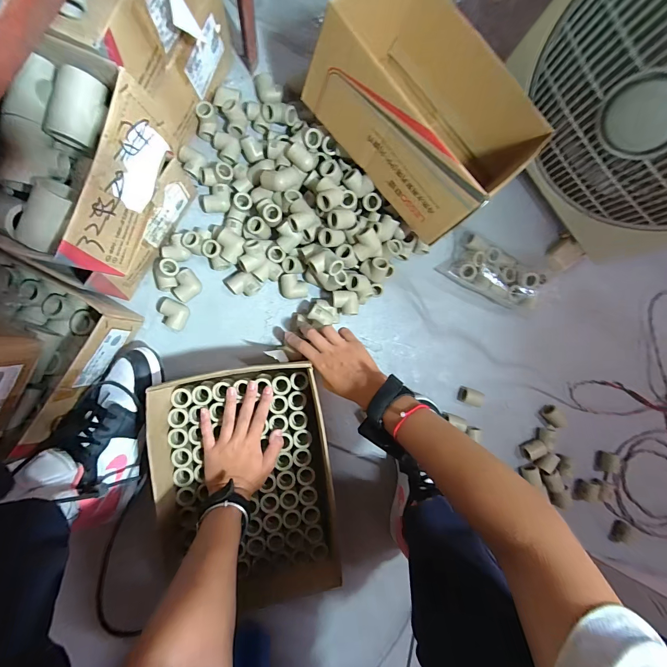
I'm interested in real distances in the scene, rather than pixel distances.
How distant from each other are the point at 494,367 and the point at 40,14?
2.317 feet

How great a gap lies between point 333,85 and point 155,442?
20.75 inches

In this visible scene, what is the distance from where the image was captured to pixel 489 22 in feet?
2.011

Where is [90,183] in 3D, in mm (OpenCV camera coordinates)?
(-232, -143, 311)

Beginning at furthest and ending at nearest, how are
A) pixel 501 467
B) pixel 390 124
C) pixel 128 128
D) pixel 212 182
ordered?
pixel 212 182 > pixel 390 124 > pixel 128 128 > pixel 501 467

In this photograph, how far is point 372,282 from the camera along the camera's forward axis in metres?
0.546

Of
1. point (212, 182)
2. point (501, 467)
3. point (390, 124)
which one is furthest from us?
point (212, 182)

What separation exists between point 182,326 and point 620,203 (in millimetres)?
692

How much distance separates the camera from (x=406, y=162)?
1.404ft

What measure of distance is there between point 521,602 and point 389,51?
0.752 meters

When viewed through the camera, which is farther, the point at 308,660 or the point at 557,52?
the point at 308,660

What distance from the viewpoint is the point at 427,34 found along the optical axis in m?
0.490

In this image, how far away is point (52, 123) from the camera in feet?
1.074

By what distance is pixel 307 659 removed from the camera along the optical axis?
54.1 cm

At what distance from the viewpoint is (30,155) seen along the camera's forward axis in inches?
13.28

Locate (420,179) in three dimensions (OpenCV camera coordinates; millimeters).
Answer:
(115, -204, 433)

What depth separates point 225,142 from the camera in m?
0.532

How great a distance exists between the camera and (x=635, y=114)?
396mm

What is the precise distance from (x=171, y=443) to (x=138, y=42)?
490mm

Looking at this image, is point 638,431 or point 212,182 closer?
point 212,182

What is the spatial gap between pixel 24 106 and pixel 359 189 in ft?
1.288

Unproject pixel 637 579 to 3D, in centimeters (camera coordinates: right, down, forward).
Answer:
(50.4, 40.7, 54.1)

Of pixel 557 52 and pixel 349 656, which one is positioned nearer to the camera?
pixel 557 52
